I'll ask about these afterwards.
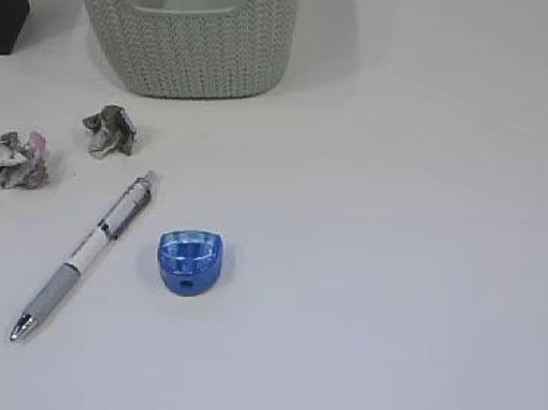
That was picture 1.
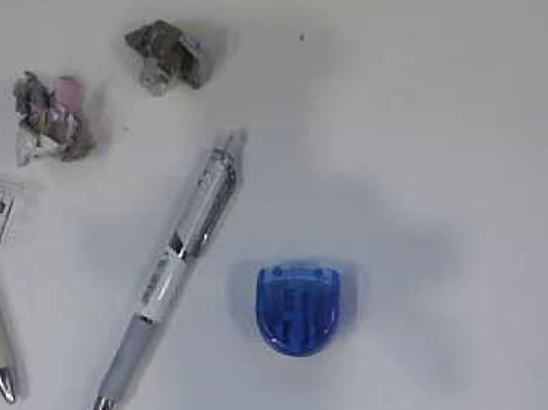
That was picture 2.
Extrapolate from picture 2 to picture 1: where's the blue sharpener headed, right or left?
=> left
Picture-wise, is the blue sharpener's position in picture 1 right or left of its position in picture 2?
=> left
